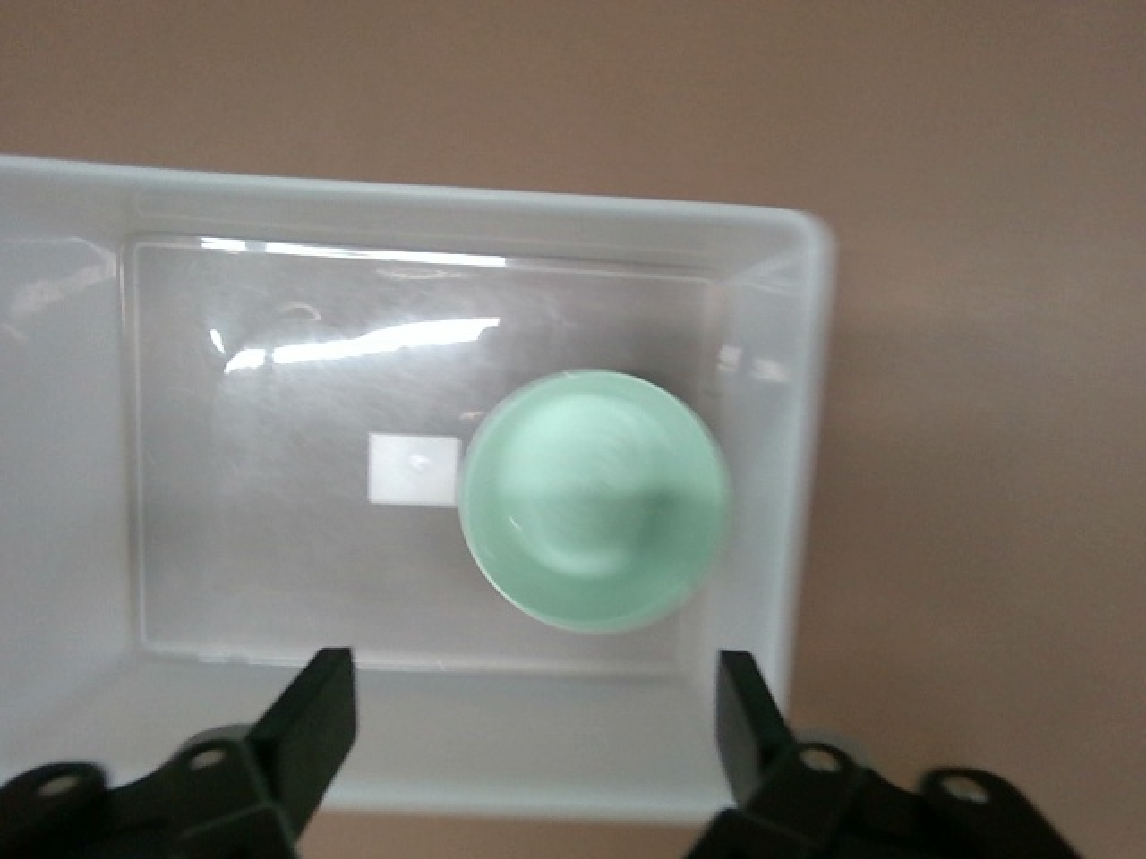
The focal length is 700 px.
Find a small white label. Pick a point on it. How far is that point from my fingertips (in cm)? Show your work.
Where the fingertips would meet: pixel (535, 699), depth ≈ 16.4 cm
Small white label: pixel (414, 471), depth ≈ 35.6 cm
Forward = object depth − fingertip depth = 35.6 − 16.4 = 19.2 cm
Right of the fingertips ≈ -7.4 cm
Down from the fingertips ≈ -4.5 cm
Straight-line distance = √(forward² + right² + down²) = √(19.2² + (-7.4)² + (-4.5)²) = 21.1 cm
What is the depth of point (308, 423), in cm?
35.1
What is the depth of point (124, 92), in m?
0.326
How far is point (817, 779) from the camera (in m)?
0.103
